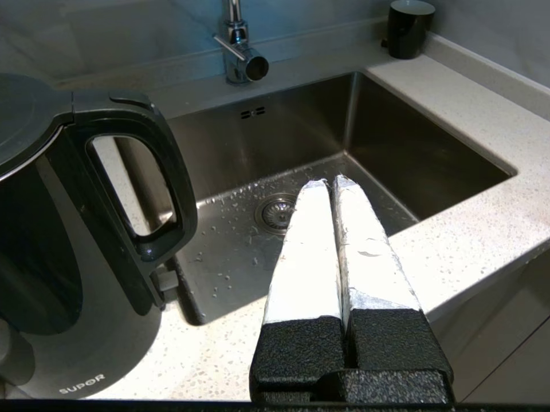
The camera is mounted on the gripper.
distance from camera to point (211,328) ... 365 millimeters
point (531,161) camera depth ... 520 millimeters
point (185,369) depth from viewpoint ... 339 millimeters
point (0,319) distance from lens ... 226 millimeters
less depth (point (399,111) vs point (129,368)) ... point (129,368)
